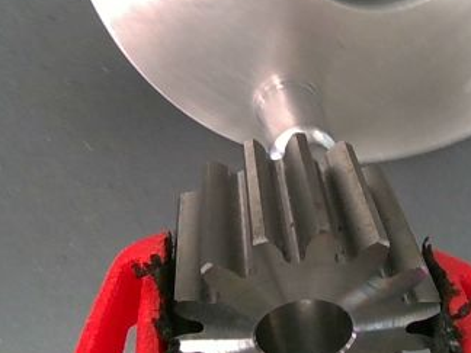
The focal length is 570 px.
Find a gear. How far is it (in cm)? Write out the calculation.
Location: (306, 285)
Edges: (174, 292), (420, 256)
Size in the image = √((420 − 174)² + (292 − 256)²) = 249 px
True size ≈ 3.6 cm
Distance = focal length × true size / size in the image = 570 × 3.6 / 249 = 8.2 cm
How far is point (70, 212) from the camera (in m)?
0.17
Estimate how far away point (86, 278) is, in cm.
18.3
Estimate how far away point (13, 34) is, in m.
0.14
